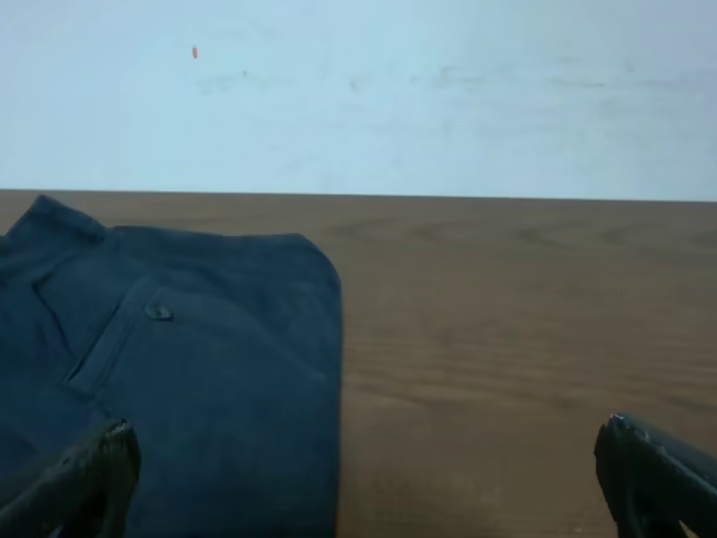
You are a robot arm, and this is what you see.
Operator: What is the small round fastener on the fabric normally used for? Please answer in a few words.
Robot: Fastening clothing closed
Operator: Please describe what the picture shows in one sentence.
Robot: A dark blue folded garment with a button lies on the left side of a brown wood-grain surface, with a pale, marked surface behind it and two dark gripper fingers at the lower corners.
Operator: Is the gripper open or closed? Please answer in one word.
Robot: Open
Operator: Find the depth of the pale wall at [411, 90].
Robot: I'd say 54.8 centimetres.
